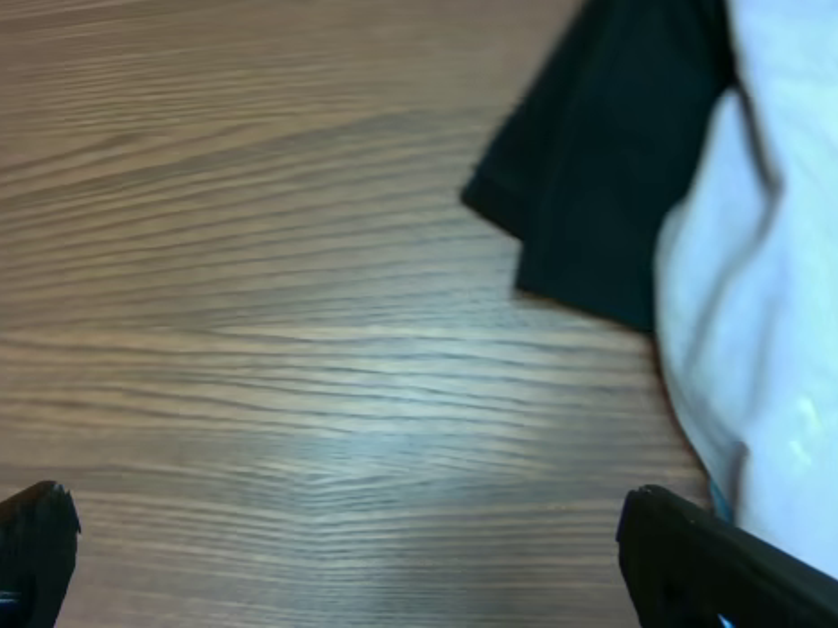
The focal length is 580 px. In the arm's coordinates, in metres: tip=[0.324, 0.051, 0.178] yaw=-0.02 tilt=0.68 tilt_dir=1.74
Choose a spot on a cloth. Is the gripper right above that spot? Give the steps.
Cloth: pixel (792, 244)
Going straight down, the gripper lands at: (407, 467)
Gap right in the picture ≈ 0.146 m
Gap up in the picture ≈ 0.083 m
Picture right, in the arm's axes = (cos(yaw), sin(yaw)) = (cos(-0.02), sin(-0.02)) = (1.000, -0.020)
Picture up, in the arm's axes = (-sin(yaw), cos(yaw)) = (0.020, 1.000)
Move = gap right × picture right + gap up × picture up = 0.146 × (1.000, -0.020) + 0.083 × (0.020, 1.000) = (0.148, 0.080) m
New position = tip + move = (0.324, 0.051) + (0.148, 0.080) = (0.472, 0.131) m
Distance to move = √(0.148² + 0.080²) = 0.168 m
Lined up (within 0.02 m)? 0.168 ≥ 0.02, so no
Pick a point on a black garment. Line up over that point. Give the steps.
Black garment: pixel (585, 173)
Going straight down, the gripper lands at: (407, 467)
Gap right in the picture ≈ 0.088 m
Gap up in the picture ≈ 0.138 m
Picture right, in the arm's axes = (cos(yaw), sin(yaw)) = (cos(-0.02), sin(-0.02)) = (1.000, -0.020)
Picture up, in the arm's axes = (-sin(yaw), cos(yaw)) = (0.020, 1.000)
Move = gap right × picture right + gap up × picture up = 0.088 × (1.000, -0.020) + 0.138 × (0.020, 1.000) = (0.091, 0.136) m
New position = tip + move = (0.324, 0.051) + (0.091, 0.136) = (0.415, 0.187) m
Distance to move = √(0.091² + 0.136²) = 0.164 m
Lined up already (within 0.02 m)? 0.164 ≥ 0.02, so no
